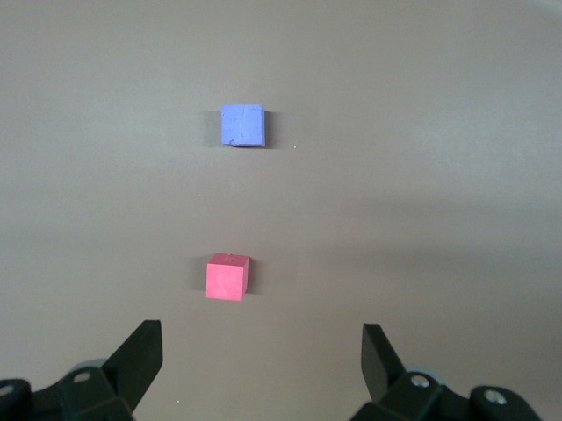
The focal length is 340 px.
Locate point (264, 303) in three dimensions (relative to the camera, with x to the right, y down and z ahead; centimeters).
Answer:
(-3.4, 16.1, 61.6)

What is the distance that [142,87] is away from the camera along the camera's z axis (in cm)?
56.5

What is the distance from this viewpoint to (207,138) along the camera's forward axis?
0.575 metres

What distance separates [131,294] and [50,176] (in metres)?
0.251

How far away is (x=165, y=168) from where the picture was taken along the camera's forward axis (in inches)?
23.02

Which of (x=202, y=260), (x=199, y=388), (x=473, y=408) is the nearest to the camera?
(x=473, y=408)

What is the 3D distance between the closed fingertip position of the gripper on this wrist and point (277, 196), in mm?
432

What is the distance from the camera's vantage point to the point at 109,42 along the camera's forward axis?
0.555 metres

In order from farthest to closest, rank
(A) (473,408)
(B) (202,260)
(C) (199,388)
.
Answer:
1. (C) (199,388)
2. (B) (202,260)
3. (A) (473,408)

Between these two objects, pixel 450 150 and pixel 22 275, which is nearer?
pixel 450 150

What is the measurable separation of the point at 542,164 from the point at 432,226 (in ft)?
0.674

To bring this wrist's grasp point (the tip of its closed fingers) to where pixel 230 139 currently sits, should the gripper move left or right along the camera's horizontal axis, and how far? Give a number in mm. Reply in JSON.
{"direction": "left", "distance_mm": 71}

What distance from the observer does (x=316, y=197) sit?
1.916ft

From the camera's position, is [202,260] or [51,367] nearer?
[202,260]

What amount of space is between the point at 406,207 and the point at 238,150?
0.302 metres

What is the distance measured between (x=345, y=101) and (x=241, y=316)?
0.418 m

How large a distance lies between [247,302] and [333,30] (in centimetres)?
48.3

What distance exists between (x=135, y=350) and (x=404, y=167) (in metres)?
0.532

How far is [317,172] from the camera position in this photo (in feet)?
1.894

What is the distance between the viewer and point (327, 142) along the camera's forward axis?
569 mm

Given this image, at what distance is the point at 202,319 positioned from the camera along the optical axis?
0.625m

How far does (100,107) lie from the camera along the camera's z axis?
0.572 m

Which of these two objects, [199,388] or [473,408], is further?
[199,388]

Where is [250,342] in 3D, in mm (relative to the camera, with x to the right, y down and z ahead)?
(-61, 238, 629)

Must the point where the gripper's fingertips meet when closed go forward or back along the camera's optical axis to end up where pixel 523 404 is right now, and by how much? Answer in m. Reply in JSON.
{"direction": "back", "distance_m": 0.070}

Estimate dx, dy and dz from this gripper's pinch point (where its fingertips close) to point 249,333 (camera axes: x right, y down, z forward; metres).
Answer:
(-0.052, 0.158, 0.462)

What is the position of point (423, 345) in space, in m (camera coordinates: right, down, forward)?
(0.256, 0.239, 0.618)
